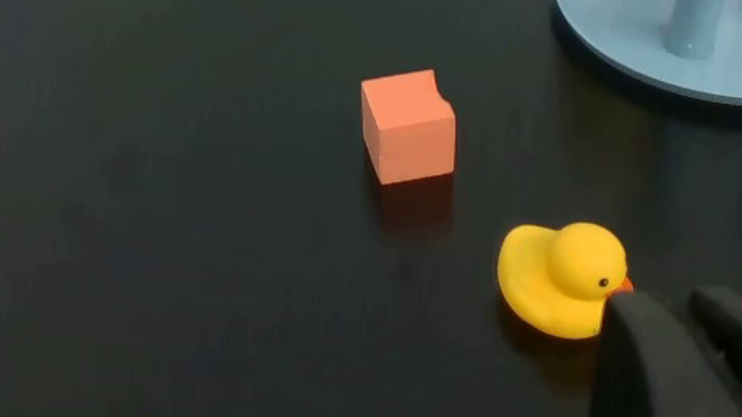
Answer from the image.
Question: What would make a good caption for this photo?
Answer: Small colorful objects rest on a dark surface as a gripper reaches in.

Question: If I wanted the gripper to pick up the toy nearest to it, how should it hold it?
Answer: Gently, around the body

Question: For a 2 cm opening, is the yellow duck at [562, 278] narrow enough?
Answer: no

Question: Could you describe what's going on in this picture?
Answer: A yellow toy duck and an orange block with a notch in one edge sit on a dark, slightly reflective surface. Part of a pale blue round object shows in the top right corner, and dark, blurry gripper fingers reach in at the lower right, close to the duck.

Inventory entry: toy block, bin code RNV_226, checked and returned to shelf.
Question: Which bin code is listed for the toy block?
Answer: RNV_226

